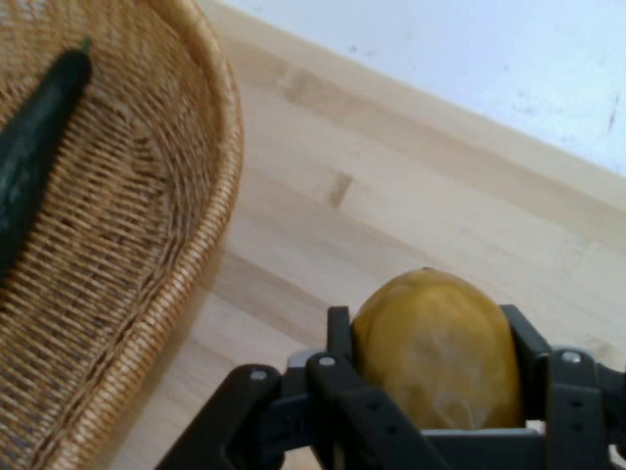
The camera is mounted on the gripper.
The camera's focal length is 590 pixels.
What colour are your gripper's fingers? Your gripper's fingers are black.
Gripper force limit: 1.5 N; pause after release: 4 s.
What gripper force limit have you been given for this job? 1.5 N
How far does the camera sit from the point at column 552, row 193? 31.7 cm
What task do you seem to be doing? Moving produce with the gripper
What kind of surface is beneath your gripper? A light wooden surface
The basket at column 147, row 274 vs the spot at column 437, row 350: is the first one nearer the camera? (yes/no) No
